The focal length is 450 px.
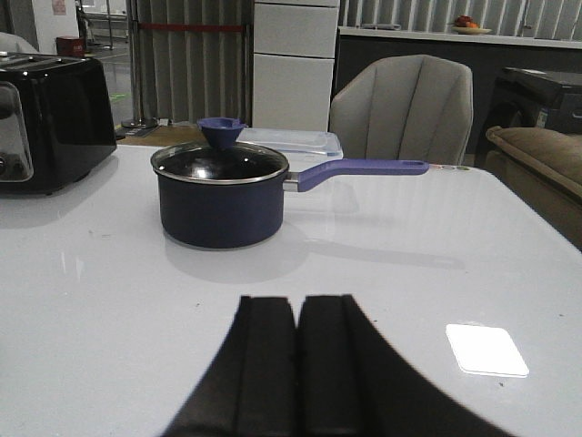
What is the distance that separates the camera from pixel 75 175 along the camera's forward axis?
27.55 inches

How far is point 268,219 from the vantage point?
1.829 ft

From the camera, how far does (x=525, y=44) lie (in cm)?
316.6

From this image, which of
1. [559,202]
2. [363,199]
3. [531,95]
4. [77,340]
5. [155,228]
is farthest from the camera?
[531,95]

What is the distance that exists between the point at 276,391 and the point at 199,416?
14 mm

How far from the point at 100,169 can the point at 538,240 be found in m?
0.69

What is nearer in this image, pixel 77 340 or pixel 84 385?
pixel 84 385

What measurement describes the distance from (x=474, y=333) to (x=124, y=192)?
1.715 feet

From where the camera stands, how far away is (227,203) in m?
0.51

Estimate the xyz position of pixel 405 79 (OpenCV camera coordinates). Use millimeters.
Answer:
(399, -437, 1535)

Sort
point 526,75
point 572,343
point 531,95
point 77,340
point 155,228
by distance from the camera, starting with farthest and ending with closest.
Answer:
point 526,75
point 531,95
point 155,228
point 572,343
point 77,340

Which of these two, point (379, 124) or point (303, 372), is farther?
point (379, 124)

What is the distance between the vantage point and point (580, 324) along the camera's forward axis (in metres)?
0.44

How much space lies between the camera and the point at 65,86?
664 mm

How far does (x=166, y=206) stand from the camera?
54.3 centimetres

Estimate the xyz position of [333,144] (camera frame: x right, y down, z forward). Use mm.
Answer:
(74, -105, 739)

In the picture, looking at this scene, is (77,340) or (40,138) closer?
(77,340)

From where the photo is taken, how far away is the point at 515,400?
349 mm

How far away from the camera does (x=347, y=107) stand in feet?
5.08

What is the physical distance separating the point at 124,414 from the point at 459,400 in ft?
0.82

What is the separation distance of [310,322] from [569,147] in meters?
1.52

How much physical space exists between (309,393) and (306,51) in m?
3.22

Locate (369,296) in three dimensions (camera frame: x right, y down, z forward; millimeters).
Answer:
(85, 92, 468)
